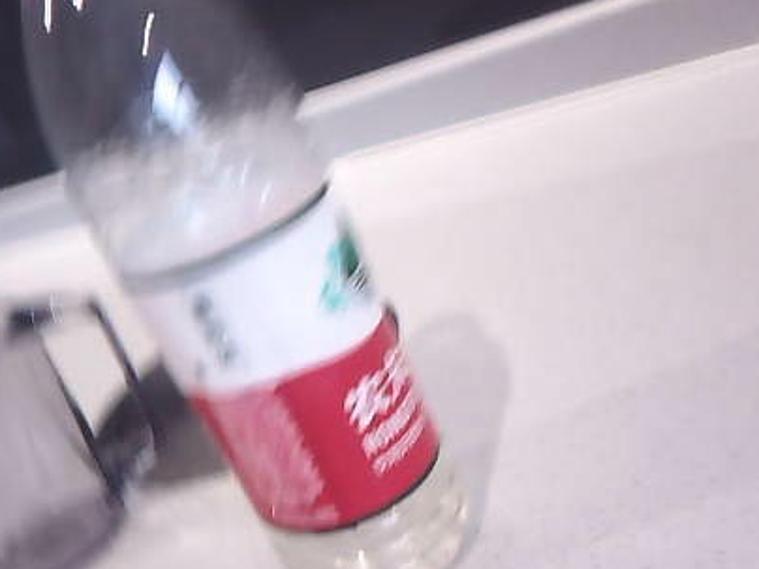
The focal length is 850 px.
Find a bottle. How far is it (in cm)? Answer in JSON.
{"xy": [196, 181], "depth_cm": 19.7}
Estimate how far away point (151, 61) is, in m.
0.188
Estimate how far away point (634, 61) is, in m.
0.553
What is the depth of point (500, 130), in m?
0.600
